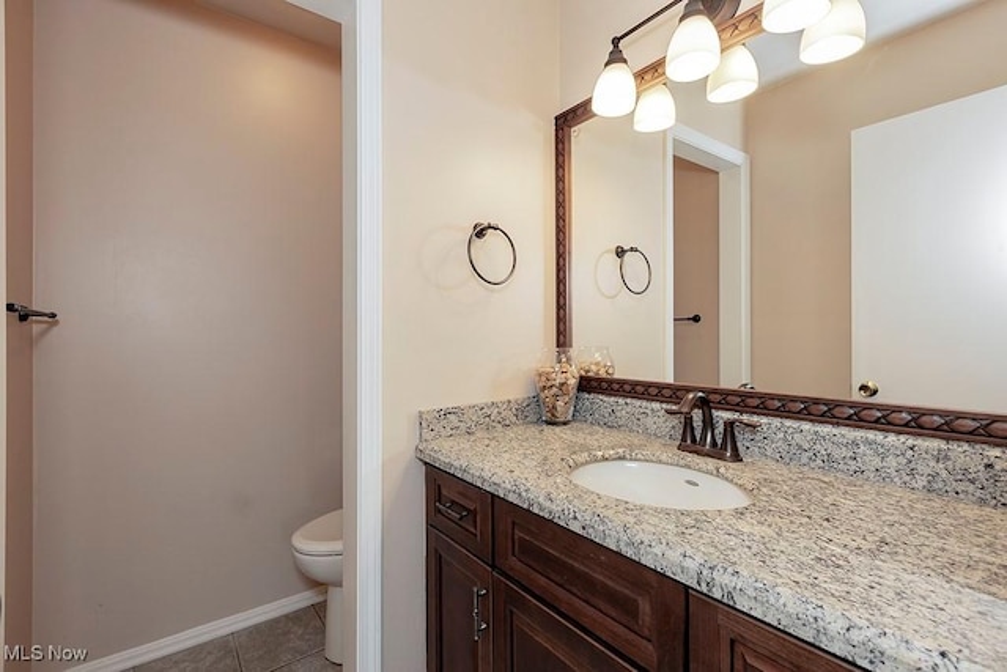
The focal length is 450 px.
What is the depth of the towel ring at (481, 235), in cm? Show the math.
Edges: (491, 222), (491, 286)
True size ≈ 20.0 cm
Apparent size = 286 - 222 = 64 px
Distance from the camera = focal length * true size / apparent size = 450 * 20.0 / 64 = 140.6 cm
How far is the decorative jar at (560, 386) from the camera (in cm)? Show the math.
Edges: (557, 347), (557, 424)
True size ≈ 25.0 cm
Apparent size = 424 - 347 = 77 px
Distance from the camera = focal length * true size / apparent size = 450 * 25.0 / 77 = 146.1 cm
